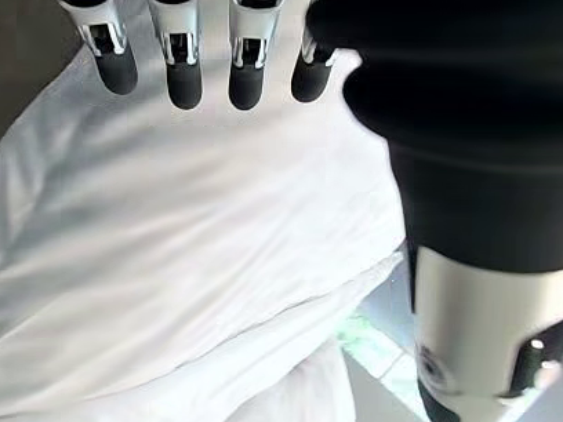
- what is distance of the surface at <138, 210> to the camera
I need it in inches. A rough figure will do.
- ~10 in
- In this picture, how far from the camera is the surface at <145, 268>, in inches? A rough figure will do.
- ~11 in
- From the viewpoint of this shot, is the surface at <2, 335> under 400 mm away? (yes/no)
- yes
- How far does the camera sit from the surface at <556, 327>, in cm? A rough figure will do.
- ~7 cm
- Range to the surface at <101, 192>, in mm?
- ~257 mm
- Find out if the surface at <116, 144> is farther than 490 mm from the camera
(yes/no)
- no
